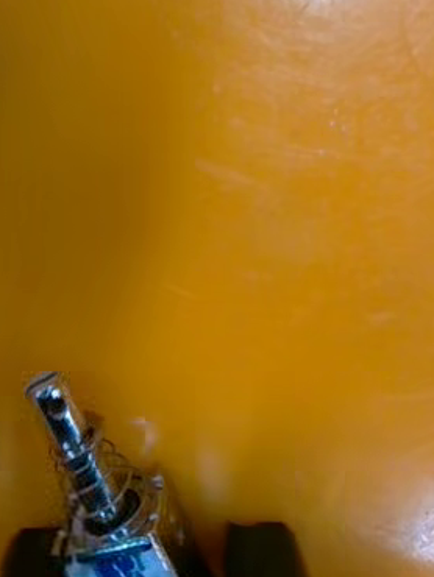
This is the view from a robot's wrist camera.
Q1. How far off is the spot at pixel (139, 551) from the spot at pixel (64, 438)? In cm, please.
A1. approximately 1.9 centimeters

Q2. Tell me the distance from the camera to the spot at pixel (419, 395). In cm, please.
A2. approximately 9.5 centimeters

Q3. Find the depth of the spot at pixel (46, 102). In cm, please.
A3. approximately 6.9 centimeters

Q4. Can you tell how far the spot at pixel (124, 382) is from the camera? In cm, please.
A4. approximately 8.9 centimeters

